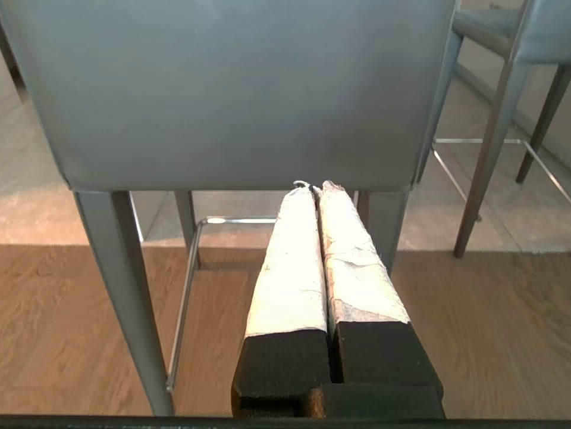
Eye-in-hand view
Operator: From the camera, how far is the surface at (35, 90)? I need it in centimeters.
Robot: 35.4 centimeters
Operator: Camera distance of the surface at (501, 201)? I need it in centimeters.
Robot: 138.2 centimeters
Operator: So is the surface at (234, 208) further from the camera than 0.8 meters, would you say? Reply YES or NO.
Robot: YES
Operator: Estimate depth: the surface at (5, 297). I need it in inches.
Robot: 39.2 inches
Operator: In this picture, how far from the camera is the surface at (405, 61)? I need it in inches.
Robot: 13.3 inches
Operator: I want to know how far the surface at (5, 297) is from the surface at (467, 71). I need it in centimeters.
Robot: 254.4 centimeters
